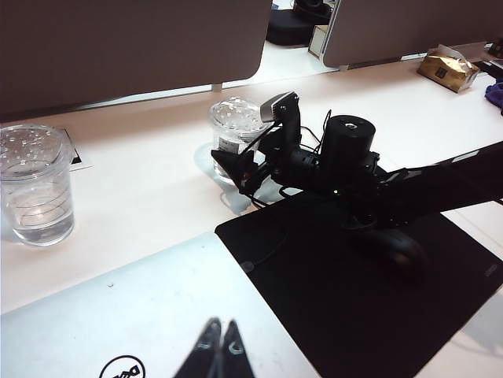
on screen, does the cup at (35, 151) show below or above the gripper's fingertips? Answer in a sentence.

The cup at (35, 151) appears above the gripper's fingertips in the 2D image.

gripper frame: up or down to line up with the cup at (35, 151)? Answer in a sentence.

To aim directly at the cup at (35, 151), the end effector must shift, in its own frame, down.

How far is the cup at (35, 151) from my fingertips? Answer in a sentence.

Distance from the claw tips to the cup at (35, 151) is estimated at 370 mm.

